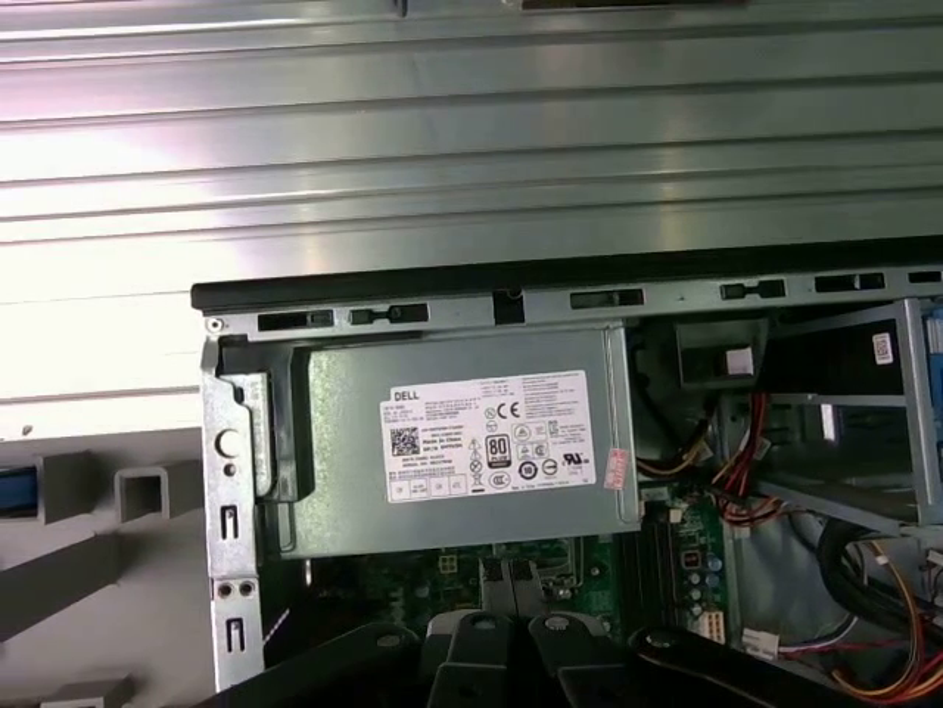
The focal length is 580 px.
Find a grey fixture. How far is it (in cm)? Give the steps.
Position in the image: (65, 488)
Edges: (70, 453), (76, 514)
Span in pixels = sqrt((76 - 70)^2 + (514 - 453)^2) = 61 px
Real span ≈ 3.7 cm
Distance = focal length * real span / span in pixels = 580 * 3.7 / 61 = 35.2 cm
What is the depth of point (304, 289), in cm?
20.6
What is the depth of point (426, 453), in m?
0.215
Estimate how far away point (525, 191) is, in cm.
38.3
